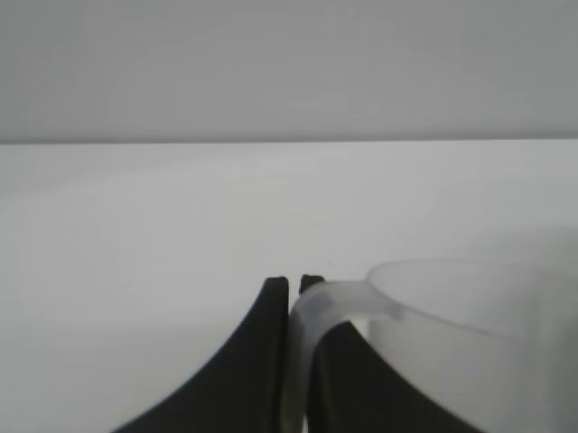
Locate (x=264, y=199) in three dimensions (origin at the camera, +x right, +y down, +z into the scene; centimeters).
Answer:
(-2.4, -0.4, 36.3)

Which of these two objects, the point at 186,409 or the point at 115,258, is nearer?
the point at 186,409

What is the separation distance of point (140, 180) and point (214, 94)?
0.103 meters

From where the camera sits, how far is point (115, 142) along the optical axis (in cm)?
45.6

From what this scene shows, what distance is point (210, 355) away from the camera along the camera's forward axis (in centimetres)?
25.2

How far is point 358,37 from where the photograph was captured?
0.399 meters

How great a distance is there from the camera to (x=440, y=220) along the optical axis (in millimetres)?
334

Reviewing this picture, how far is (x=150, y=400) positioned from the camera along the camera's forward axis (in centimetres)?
23.2

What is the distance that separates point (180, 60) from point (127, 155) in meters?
0.098

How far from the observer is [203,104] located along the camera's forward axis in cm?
42.9

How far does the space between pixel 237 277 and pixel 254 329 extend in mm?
208

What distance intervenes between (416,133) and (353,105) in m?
0.068

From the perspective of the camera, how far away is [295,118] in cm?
43.5

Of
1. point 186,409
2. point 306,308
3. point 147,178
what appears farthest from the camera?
point 147,178

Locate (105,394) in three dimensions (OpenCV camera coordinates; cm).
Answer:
(-9.5, 9.5, 23.5)

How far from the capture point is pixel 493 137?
0.441 metres

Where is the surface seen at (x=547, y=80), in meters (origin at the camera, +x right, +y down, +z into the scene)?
(0.221, -0.109, 0.412)

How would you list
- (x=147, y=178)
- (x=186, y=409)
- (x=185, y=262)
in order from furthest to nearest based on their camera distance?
(x=147, y=178) > (x=185, y=262) > (x=186, y=409)

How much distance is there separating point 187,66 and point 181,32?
2.8 cm

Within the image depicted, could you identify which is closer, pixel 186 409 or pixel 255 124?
pixel 186 409

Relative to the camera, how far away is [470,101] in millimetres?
422

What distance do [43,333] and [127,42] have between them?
25.0 cm

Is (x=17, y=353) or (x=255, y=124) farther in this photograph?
(x=255, y=124)
